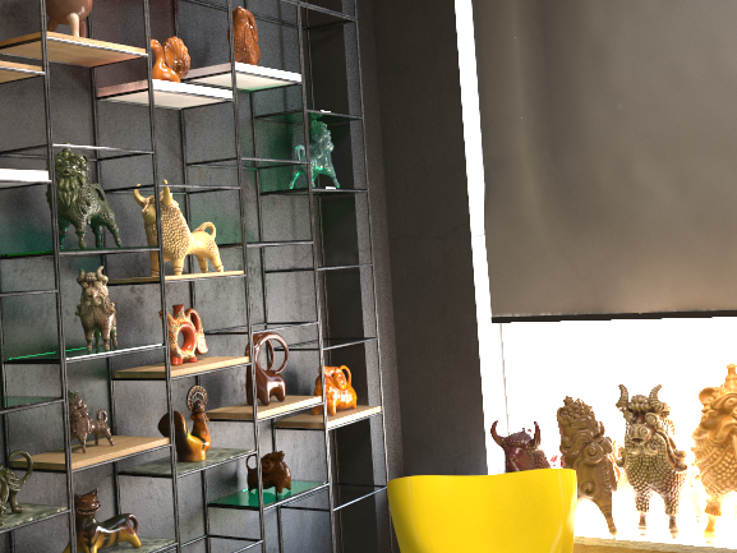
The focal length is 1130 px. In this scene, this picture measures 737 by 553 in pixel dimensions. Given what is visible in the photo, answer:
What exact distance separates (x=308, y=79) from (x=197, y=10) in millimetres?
851

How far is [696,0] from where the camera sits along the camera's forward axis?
4730 millimetres

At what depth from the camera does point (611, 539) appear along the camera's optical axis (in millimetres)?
4361

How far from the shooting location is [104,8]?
4.06 m

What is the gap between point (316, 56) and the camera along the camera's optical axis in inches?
209

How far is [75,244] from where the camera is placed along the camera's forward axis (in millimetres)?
3887

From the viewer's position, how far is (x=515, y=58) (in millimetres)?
5129

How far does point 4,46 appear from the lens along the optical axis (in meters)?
3.51

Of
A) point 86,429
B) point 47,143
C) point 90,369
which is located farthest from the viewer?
point 90,369

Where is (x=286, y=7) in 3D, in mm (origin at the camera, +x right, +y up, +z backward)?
(-376, 1241, -5136)

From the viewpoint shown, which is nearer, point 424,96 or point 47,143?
point 47,143

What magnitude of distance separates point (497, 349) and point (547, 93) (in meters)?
1.25

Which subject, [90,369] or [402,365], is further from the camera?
[402,365]

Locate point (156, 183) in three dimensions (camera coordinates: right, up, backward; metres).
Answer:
(-0.73, 0.32, -3.86)

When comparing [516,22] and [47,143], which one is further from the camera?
[516,22]

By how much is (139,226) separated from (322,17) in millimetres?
1633

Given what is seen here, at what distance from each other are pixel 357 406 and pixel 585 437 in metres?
1.22

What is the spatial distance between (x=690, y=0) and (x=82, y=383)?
291 cm

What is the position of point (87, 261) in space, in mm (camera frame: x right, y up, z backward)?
(-991, 54, -3936)

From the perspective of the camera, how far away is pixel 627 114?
16.0 ft

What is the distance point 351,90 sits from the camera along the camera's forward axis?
17.2ft

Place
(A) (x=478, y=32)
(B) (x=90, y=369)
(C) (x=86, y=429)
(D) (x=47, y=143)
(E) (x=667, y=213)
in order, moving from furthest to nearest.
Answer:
(A) (x=478, y=32), (E) (x=667, y=213), (B) (x=90, y=369), (C) (x=86, y=429), (D) (x=47, y=143)

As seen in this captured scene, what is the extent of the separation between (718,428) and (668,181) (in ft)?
3.85
